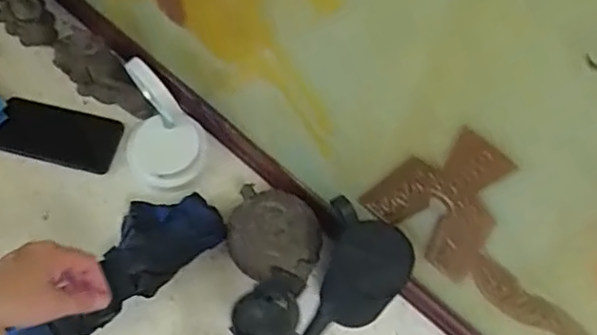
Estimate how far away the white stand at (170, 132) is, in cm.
69.2
